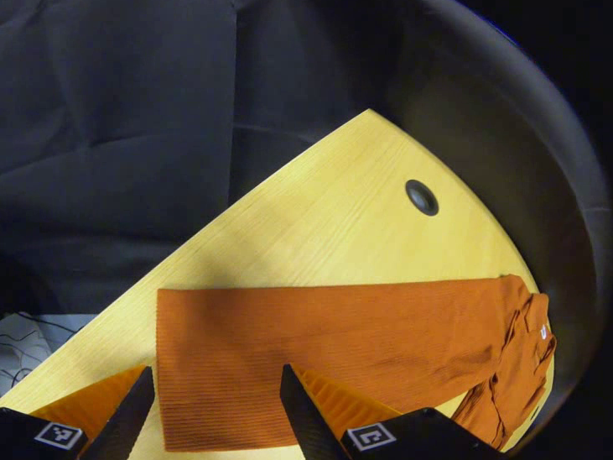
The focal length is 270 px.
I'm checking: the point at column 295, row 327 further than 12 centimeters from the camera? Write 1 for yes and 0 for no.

1

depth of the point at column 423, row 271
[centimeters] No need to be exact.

Approximately 25 centimeters.

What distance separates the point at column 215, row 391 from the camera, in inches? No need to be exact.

Approximately 5 inches.

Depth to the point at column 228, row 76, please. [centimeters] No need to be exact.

Approximately 35 centimeters.

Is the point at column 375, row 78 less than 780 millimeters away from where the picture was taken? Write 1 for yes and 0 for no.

1

